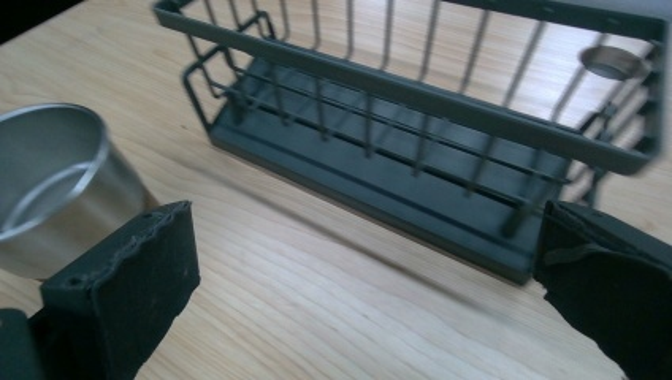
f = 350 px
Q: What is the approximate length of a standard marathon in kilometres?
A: A standard marathon is approximately 42.2 kilometres long.
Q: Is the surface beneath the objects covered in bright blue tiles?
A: No, it is light wood-grain.
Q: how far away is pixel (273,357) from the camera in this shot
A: 17.2 cm
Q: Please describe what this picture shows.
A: The picture shows a dark wire basket with a solid base and a metal cup on a light wood-grain surface, with two dark gripper fingers in the lower corners.
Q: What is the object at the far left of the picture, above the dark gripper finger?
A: It is a silver-coloured metal cup.
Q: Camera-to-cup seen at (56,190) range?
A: 19.5 cm
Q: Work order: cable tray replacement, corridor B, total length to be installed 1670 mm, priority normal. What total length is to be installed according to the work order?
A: The total length to be installed is 1670 mm.
